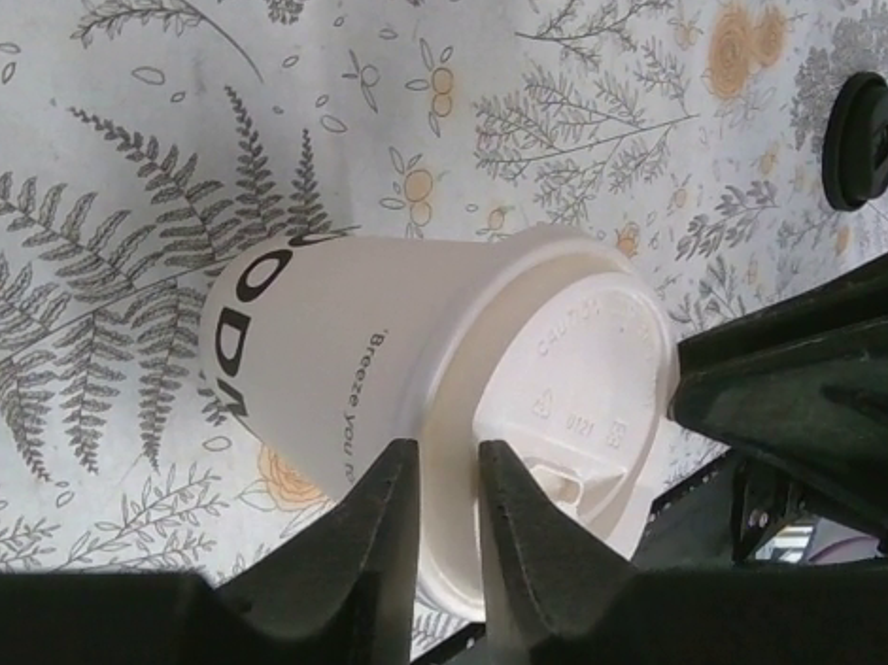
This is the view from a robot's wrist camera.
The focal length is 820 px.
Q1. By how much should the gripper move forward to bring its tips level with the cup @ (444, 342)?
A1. 1.9 centimetres

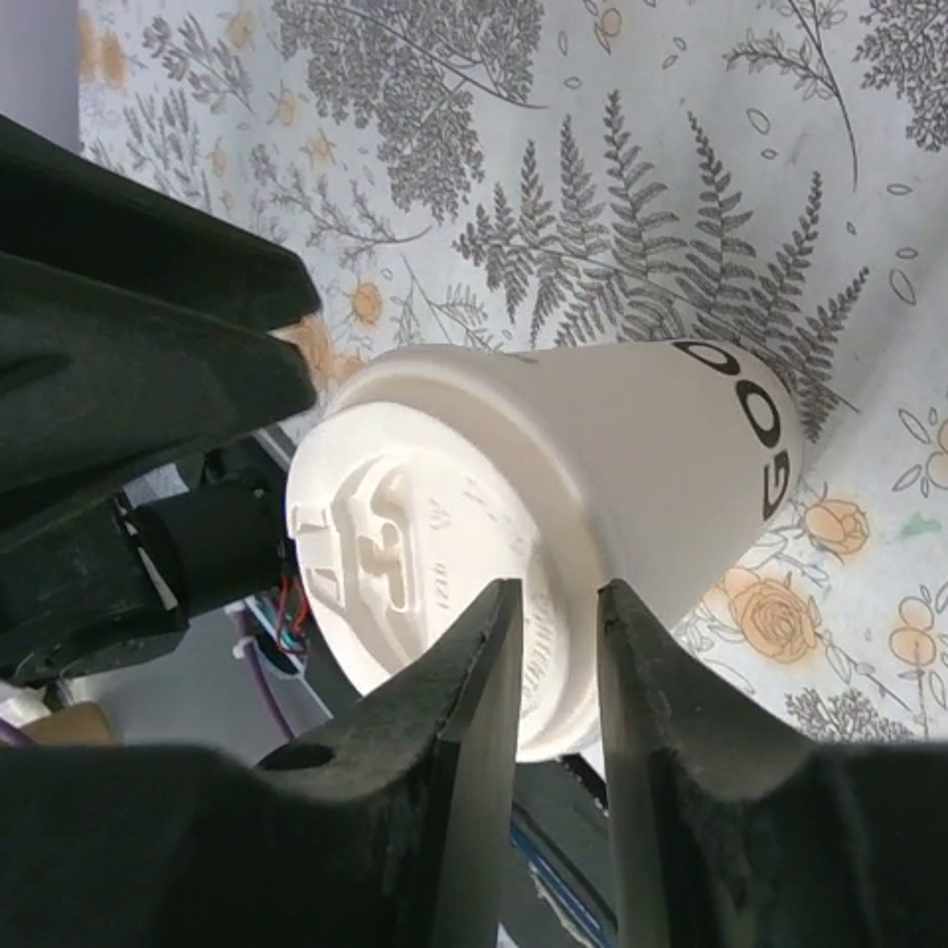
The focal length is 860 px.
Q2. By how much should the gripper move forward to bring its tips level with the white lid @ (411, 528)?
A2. 2.5 centimetres

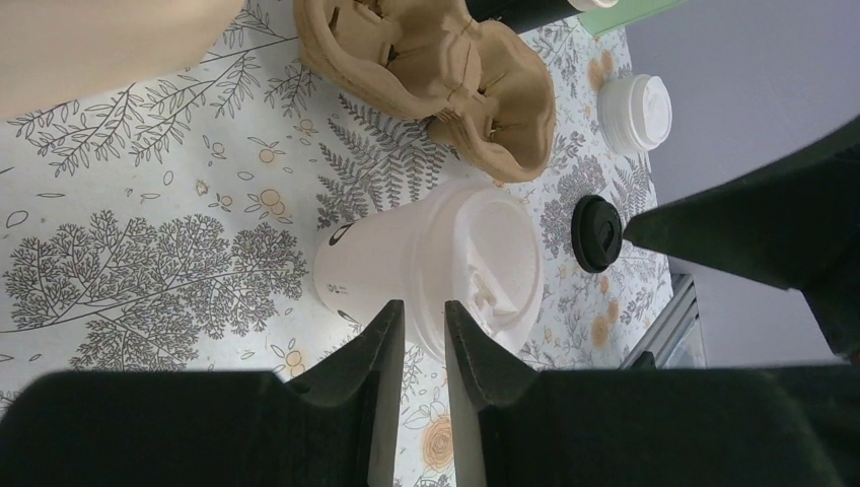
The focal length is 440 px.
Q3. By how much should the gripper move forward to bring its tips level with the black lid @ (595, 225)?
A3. 24.1 centimetres

